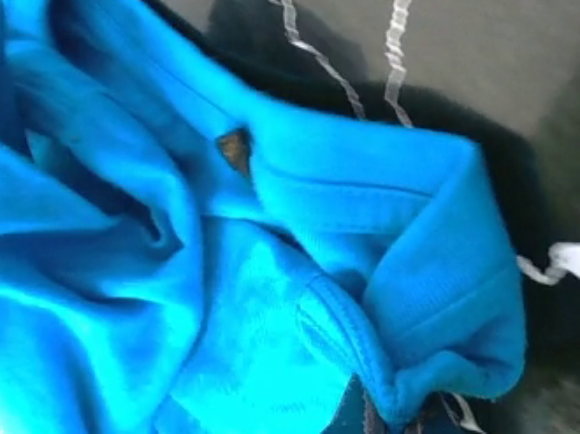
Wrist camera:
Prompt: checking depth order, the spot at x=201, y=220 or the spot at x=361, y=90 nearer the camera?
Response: The closer one is the spot at x=361, y=90.

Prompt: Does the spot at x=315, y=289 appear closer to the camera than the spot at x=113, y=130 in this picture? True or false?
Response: True

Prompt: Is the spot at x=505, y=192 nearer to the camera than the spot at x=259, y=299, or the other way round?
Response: The spot at x=505, y=192 is closest.

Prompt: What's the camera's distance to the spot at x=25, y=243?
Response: Looks like 166 millimeters.

